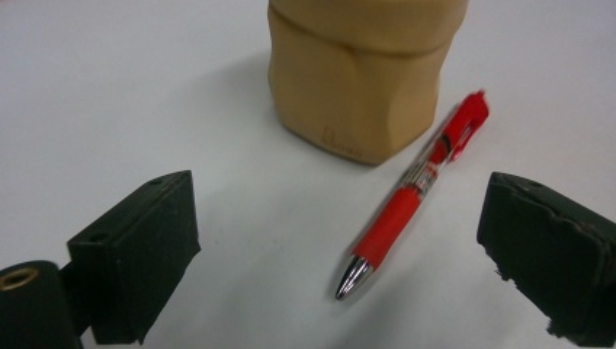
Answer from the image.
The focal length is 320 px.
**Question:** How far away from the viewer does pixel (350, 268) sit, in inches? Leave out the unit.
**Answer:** 4.5

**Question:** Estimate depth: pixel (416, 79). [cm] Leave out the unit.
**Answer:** 11.8

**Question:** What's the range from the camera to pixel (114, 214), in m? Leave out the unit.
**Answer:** 0.068

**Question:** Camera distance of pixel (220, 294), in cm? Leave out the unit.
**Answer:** 11.4

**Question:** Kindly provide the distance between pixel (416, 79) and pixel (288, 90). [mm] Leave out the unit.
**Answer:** 53

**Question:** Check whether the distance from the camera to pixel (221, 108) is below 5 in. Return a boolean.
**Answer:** false

